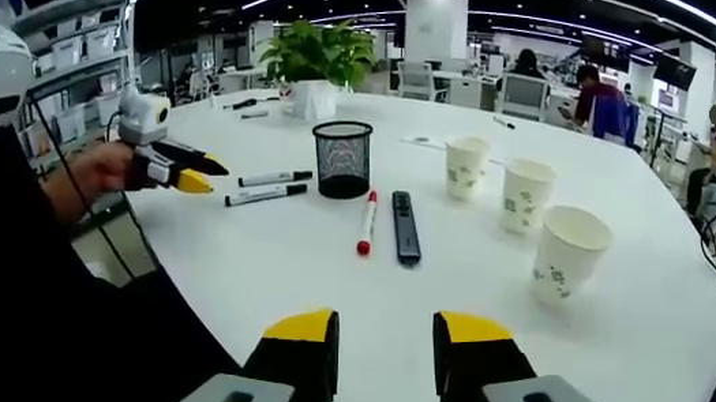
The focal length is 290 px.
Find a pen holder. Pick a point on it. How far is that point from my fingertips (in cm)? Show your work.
Where the fingertips would meet: pixel (398, 301), depth ~ 12.8 cm
Pen holder: pixel (341, 141), depth ~ 38.6 cm
Ahead = object depth - fingertip depth = 38.6 - 12.8 = 25.8 cm
Right of the fingertips ~ -5.6 cm
Down from the fingertips ~ -11.4 cm
Total distance = sqrt(ahead**2 + right**2 + down**2) = sqrt(25.8**2 + (-5.6)**2 + (-11.4)**2) = 28.8 cm
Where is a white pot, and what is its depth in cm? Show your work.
Location: (314, 96)
Edges: (293, 100), (336, 100)
Size in the image = 336 - 293 = 43 px
True size ~ 14.1 cm
Depth = focal length * true size / size in the image = 290 * 14.1 / 43 = 95.1 cm
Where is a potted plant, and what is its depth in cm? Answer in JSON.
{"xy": [319, 59], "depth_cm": 78.1}
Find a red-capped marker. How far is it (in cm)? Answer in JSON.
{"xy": [364, 240], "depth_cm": 31.9}
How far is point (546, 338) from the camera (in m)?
0.19
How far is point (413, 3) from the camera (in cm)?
457.2
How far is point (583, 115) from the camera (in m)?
1.95
